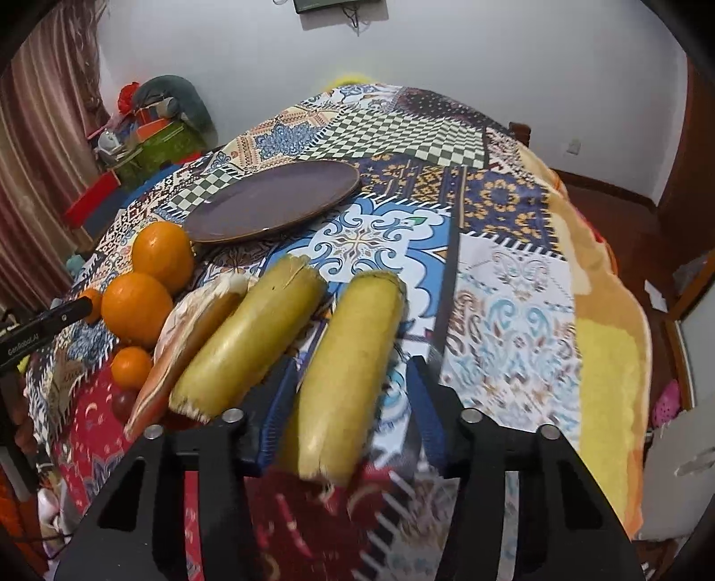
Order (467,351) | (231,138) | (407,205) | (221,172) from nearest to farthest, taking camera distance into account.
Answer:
(467,351) < (407,205) < (221,172) < (231,138)

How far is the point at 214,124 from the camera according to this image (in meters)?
1.331

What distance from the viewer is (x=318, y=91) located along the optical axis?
1.137 meters

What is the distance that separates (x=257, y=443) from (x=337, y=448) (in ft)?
0.101

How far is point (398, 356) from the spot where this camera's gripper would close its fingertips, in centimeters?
2.8

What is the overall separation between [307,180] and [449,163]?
17.7 cm

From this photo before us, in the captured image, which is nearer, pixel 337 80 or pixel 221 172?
pixel 221 172

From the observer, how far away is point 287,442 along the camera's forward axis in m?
0.090

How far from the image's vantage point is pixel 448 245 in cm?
18.8

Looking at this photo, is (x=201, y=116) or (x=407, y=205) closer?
(x=407, y=205)

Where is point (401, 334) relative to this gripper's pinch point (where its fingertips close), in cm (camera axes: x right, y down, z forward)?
(2.7, -1.6, 2.0)

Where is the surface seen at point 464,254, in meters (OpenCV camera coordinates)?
(0.081, -0.029, 0.182)

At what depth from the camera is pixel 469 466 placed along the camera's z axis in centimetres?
5.6

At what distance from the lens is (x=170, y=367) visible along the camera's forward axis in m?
0.115

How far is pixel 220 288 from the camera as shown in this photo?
132 mm

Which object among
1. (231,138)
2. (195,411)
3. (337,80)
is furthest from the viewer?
(231,138)

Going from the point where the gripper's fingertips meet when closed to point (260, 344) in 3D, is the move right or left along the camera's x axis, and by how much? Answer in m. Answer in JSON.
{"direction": "left", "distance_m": 0.046}

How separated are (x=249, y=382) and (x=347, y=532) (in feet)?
0.283

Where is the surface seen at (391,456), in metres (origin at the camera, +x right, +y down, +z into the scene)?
(0.019, 0.072, 0.108)

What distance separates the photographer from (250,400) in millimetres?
84

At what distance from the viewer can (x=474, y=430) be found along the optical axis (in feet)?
0.221

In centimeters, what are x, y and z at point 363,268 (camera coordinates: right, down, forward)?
(0.9, -1.9, 18.4)

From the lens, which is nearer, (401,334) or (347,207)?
(401,334)

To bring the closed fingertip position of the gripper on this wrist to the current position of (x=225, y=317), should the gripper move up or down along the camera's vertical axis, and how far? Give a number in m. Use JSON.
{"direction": "up", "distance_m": 0.025}

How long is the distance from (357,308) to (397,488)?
8.2 cm

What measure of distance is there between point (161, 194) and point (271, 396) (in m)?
0.422

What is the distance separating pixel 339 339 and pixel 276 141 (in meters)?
0.441
